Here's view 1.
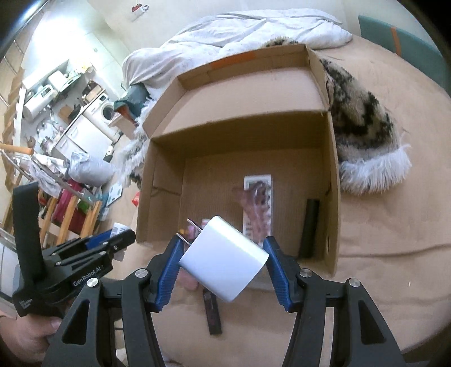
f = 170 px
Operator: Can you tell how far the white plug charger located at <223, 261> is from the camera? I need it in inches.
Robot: About 3.8 inches
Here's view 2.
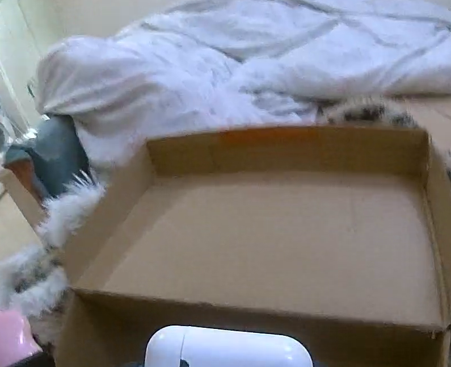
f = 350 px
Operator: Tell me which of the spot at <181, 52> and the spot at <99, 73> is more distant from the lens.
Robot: The spot at <181, 52>
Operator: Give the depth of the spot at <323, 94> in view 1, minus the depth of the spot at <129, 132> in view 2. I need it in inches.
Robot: -15.8 inches
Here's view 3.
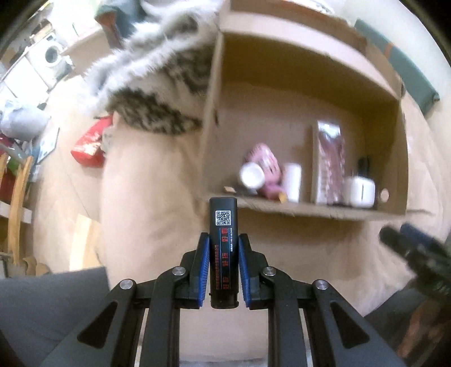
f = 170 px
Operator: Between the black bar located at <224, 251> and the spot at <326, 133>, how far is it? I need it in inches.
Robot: About 9.0 inches
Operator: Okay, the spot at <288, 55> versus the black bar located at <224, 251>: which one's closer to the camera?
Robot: The black bar located at <224, 251>
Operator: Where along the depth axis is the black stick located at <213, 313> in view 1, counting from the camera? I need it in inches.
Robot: About 8.7 inches
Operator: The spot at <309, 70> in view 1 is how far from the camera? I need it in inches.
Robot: About 8.6 inches
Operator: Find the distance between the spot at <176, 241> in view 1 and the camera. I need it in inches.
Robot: About 4.2 inches
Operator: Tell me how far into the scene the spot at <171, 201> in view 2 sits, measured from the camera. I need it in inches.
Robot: About 13.6 inches
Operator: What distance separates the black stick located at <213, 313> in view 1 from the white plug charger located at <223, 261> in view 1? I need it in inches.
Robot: About 7.4 inches
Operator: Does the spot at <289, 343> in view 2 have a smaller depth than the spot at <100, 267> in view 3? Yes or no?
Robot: Yes
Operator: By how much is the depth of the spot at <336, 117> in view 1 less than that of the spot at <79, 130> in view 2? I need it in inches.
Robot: 15.1 inches
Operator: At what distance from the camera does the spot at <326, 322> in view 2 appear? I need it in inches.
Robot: About 7.5 inches
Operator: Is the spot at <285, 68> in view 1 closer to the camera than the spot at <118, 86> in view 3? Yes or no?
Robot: No
